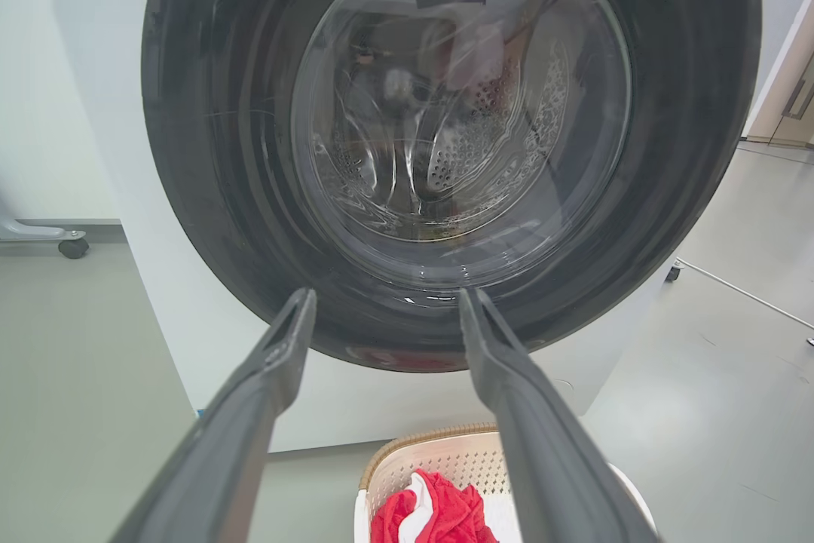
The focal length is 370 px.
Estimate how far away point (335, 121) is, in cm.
31.3
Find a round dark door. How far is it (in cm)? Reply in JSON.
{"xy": [203, 189], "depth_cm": 28.4}
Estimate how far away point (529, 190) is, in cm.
39.1
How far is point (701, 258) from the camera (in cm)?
133.3
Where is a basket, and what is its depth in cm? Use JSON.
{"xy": [445, 461], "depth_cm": 47.5}
